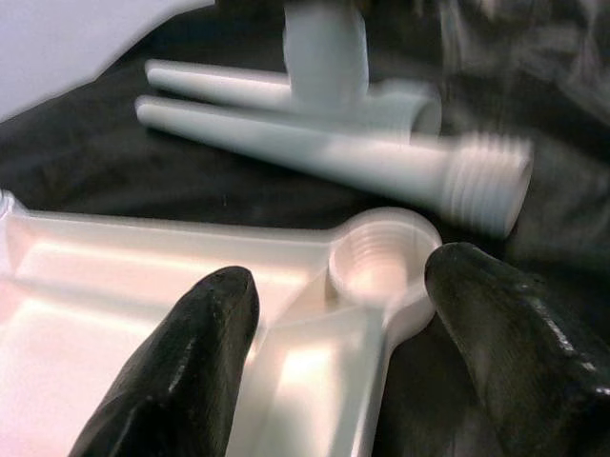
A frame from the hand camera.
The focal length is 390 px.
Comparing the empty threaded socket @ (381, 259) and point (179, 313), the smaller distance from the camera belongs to point (179, 313).
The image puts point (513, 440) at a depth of 6.7 centimetres.
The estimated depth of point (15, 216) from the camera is 25.5 centimetres.
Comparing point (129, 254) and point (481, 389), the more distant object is point (129, 254).
